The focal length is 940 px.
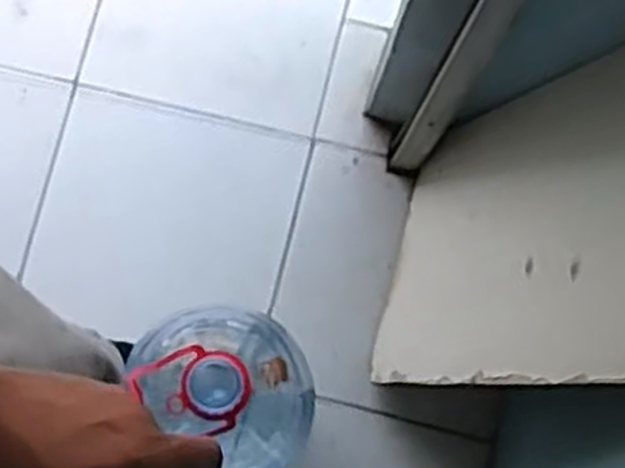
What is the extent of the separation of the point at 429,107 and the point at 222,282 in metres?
0.434

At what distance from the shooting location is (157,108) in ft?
4.905

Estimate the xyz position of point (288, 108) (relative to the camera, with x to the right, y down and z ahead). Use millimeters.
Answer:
(-41, -196, 1504)

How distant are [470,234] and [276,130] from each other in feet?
1.169

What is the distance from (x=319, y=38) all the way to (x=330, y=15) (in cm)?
4.3

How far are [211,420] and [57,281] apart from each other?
619 mm

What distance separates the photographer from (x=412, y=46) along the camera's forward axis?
125.6cm

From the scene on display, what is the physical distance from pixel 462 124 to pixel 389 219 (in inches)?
7.17

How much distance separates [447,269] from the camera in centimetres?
134.3

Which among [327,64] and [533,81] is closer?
[533,81]

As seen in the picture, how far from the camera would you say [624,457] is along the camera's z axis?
40.10 inches

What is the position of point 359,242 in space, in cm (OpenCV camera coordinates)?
(7.1, 1.4, 148.5)

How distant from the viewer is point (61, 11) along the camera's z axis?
1521mm

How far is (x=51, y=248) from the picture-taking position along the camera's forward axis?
59.54 inches

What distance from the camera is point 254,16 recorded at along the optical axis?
5.116 ft

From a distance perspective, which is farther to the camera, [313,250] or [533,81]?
[313,250]

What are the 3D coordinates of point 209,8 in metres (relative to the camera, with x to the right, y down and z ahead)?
(-0.169, -0.366, 1.555)

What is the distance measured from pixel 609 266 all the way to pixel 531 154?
274mm

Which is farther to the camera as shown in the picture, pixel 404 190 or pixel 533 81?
pixel 404 190

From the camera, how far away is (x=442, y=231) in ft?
4.604

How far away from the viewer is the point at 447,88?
1.238m
